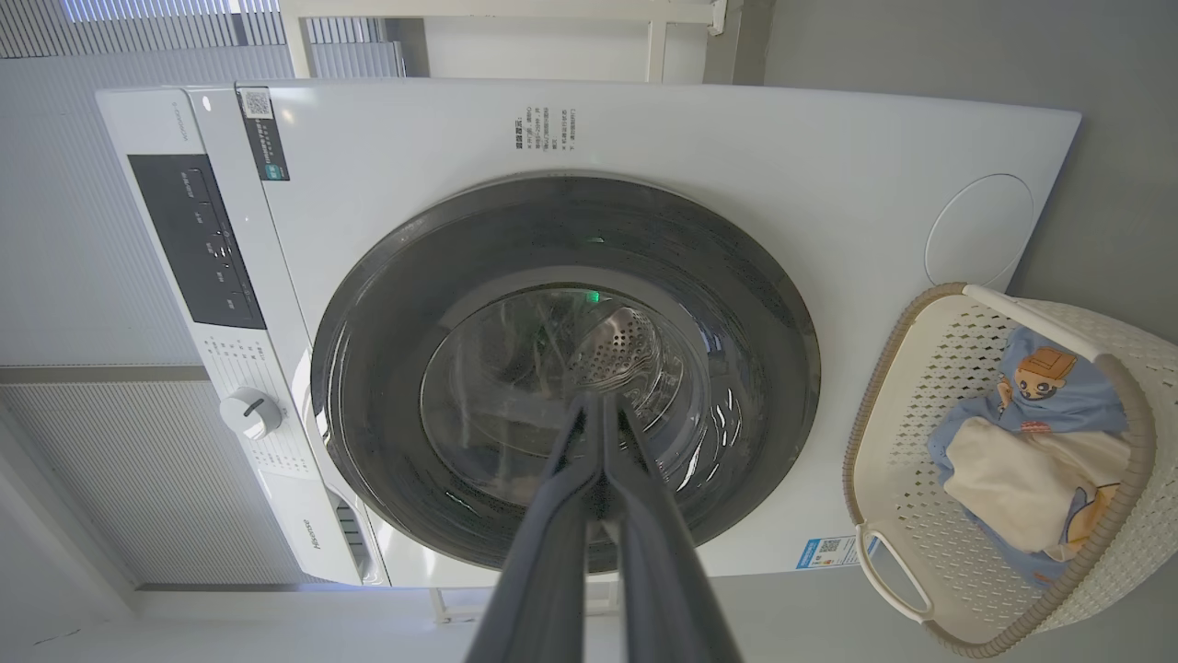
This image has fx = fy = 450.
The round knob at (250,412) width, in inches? around 2.0 in
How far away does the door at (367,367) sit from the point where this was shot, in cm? around 38.5 cm
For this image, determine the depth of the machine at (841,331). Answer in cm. around 43.6 cm
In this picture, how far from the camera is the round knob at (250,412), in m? around 0.429 m
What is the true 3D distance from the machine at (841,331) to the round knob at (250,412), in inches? around 22.7 in
